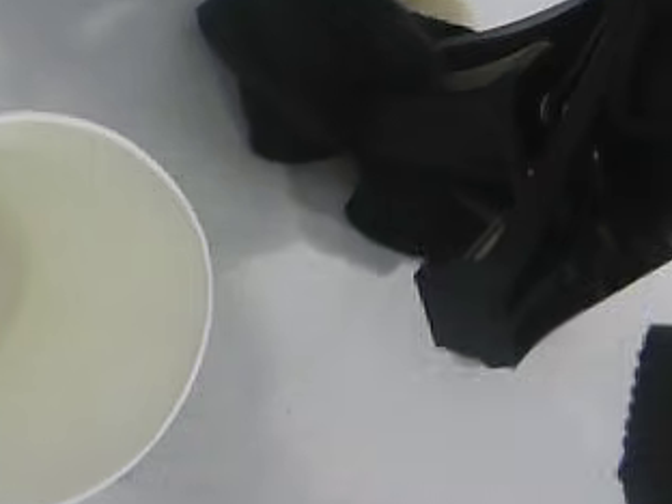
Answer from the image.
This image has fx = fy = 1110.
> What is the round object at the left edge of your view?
A pale, white-rimmed cup
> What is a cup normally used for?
It is normally used for holding drinks.
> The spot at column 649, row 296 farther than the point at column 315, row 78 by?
12.5 centimeters
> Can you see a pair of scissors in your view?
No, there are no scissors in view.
